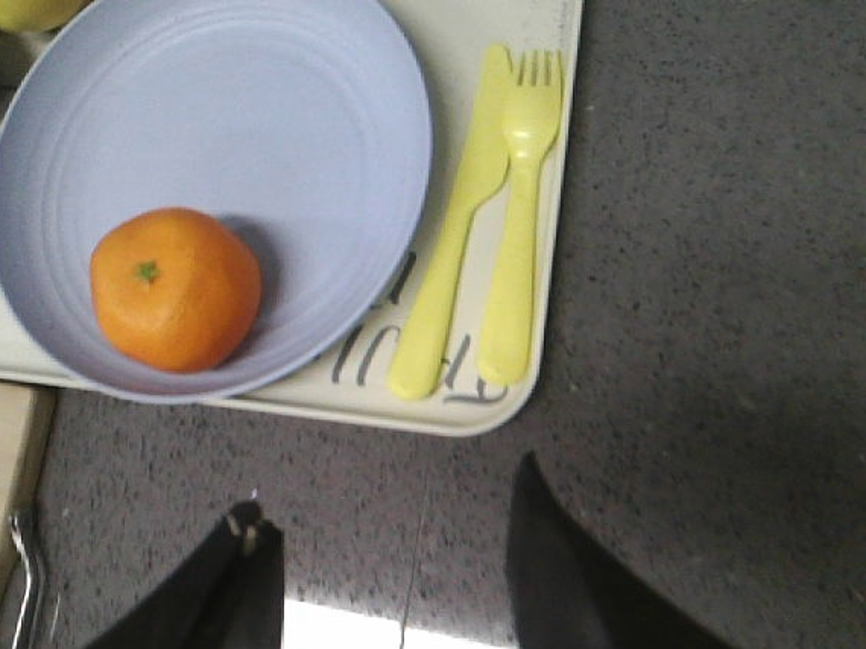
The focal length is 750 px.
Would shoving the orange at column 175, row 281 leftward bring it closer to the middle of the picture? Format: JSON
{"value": "no"}
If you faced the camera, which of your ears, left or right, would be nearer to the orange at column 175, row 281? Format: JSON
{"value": "right"}
